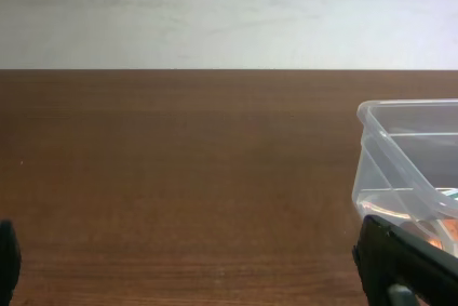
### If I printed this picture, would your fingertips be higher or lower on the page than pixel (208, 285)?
higher

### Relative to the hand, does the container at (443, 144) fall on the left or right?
right

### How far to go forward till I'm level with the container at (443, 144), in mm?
206

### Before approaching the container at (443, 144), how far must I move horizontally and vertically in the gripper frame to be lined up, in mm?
right by 234, then down by 96

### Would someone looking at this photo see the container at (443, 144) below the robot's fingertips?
no

